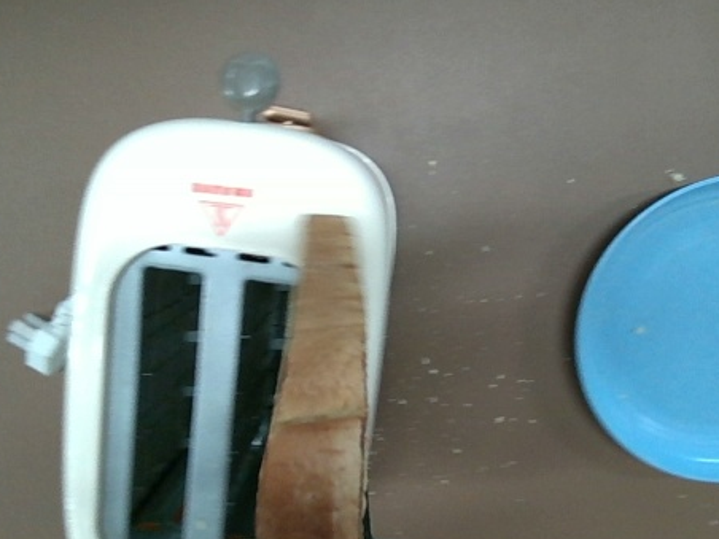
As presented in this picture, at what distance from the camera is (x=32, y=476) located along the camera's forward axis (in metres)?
0.434

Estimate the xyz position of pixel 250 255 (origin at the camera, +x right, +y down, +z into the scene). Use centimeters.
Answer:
(-4.3, -0.6, 24.6)

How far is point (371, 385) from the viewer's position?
0.842 ft

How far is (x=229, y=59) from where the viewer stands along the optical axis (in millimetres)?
389

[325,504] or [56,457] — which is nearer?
[325,504]

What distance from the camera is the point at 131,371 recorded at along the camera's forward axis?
253mm

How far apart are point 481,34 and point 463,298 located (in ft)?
0.545

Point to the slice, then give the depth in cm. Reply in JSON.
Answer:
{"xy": [318, 434], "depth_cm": 11.1}

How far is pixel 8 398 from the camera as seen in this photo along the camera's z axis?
42.6 centimetres

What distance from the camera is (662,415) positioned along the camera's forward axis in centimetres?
40.6

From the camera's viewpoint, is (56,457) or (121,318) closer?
(121,318)

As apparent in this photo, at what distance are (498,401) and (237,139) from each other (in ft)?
0.869

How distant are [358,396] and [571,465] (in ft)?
1.162

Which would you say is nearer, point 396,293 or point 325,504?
point 325,504

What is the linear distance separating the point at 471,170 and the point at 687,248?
14.6cm

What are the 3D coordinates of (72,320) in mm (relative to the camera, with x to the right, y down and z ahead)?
(-118, 21, 253)

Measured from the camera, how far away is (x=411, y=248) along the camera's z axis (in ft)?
1.322

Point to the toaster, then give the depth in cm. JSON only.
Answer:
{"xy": [233, 356], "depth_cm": 25.3}

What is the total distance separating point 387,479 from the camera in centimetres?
42.7
